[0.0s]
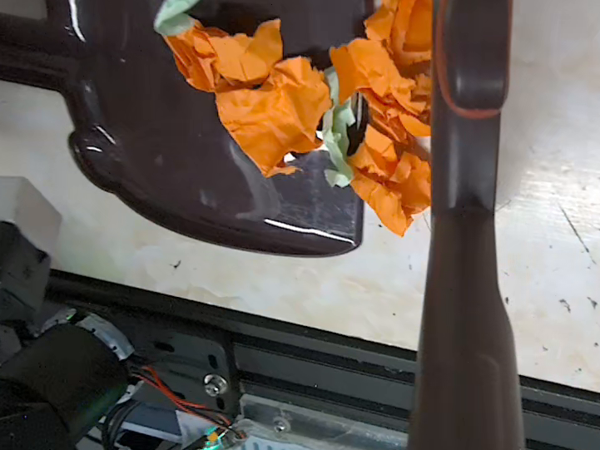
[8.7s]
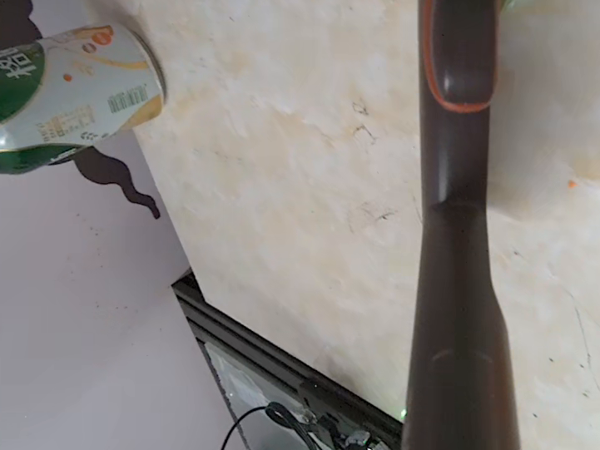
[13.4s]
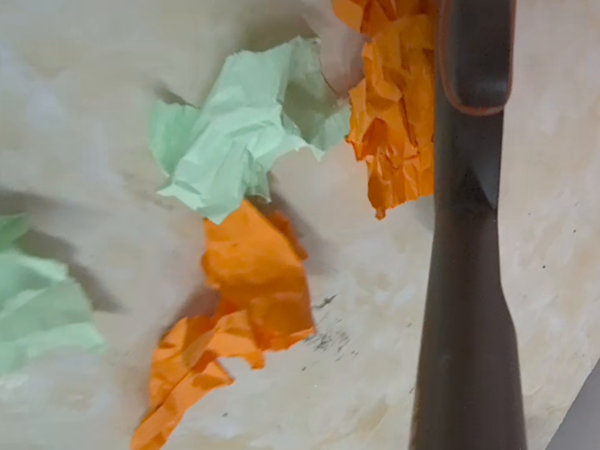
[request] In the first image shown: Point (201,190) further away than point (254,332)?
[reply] Nope
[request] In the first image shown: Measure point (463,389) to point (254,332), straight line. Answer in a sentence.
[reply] distance from point (463,389) to point (254,332) is roughly 11.4 inches
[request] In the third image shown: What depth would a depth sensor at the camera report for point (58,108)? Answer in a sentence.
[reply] The range from the camera to point (58,108) is 6.8 inches.
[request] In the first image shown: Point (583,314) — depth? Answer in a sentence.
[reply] Point (583,314) is at a depth of 10.3 inches.
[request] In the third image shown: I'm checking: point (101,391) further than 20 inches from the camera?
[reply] Nope
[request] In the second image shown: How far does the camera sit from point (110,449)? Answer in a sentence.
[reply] In camera coordinates, point (110,449) has a depth of 26.7 inches.
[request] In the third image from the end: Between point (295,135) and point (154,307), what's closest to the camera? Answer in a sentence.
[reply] Weighing point (295,135) against point (154,307) for camera distance, the nearer is point (295,135).
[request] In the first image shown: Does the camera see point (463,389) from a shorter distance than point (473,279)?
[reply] Yep
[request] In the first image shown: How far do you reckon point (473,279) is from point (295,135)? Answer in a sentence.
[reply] In the real scene, point (473,279) and point (295,135) are separated by 6.7 inches, point to point.
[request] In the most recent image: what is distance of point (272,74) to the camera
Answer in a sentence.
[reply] The depth of point (272,74) is 7.4 inches.
